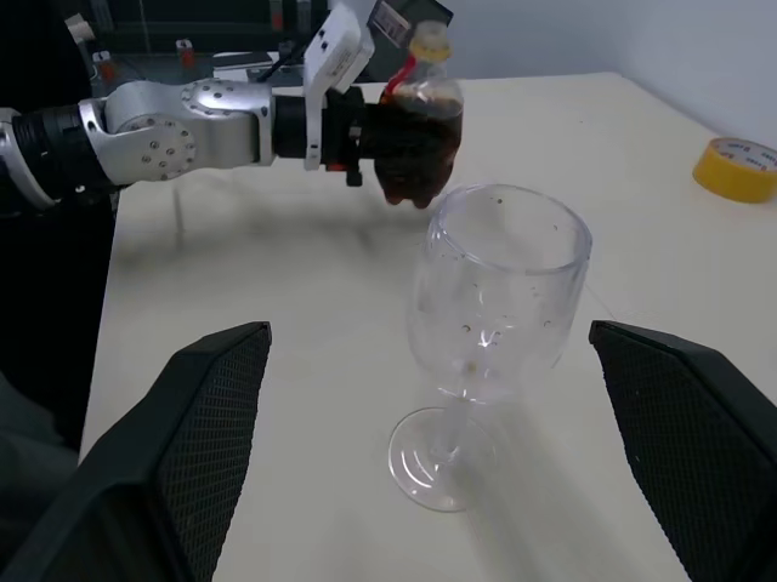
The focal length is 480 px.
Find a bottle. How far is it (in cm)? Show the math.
Location: (425, 102)
Edge pixels: (414, 201), (428, 22)
Apparent size = √((428 − 414)² + (201 − 22)²) = 180 px
Real size ≈ 14.1 cm
Distance from the camera = focal length × real size ÷ apparent size = 480 × 14.1 ÷ 180 = 37.6 cm
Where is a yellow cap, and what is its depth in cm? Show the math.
Location: (430, 45)
Edge pixels: (412, 41), (448, 41)
Apparent size = 448 − 412 = 36 px
Real size ≈ 2.8 cm
Distance from the camera = focal length × real size ÷ apparent size = 480 × 2.8 ÷ 36 = 37.3 cm
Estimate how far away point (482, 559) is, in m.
0.249
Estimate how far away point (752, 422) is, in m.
0.062
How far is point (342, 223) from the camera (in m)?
0.452
